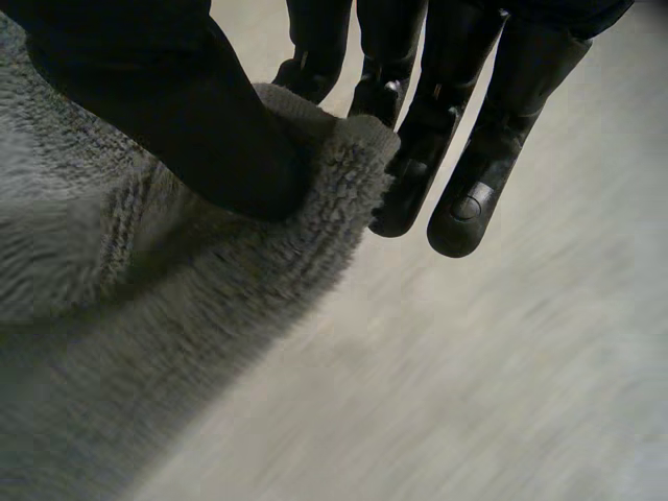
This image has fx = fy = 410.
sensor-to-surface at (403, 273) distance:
62.9 cm
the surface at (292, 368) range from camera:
55.8 cm
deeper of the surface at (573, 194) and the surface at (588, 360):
the surface at (573, 194)
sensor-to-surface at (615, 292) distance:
67.9 cm
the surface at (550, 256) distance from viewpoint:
68.2 cm
